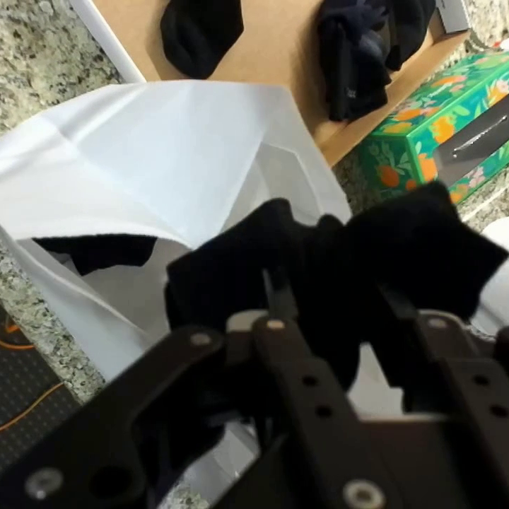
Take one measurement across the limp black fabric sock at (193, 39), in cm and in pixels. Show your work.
Real size ≈ 7.7 cm
Endpoints: (162, 39), (236, 39)
Size in the image = 236 − 162 = 74 px
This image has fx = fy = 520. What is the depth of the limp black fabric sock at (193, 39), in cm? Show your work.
Distance = focal length × real size ÷ size in the image = 520 × 7.7 ÷ 74 = 54.1 cm
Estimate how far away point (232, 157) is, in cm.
21.0
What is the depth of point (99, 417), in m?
0.095
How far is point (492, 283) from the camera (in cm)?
59.4
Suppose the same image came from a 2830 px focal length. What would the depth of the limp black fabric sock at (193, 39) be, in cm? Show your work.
Distance = focal length × real size ÷ size in the image = 2830 × 7.7 ÷ 74 = 294.5 cm
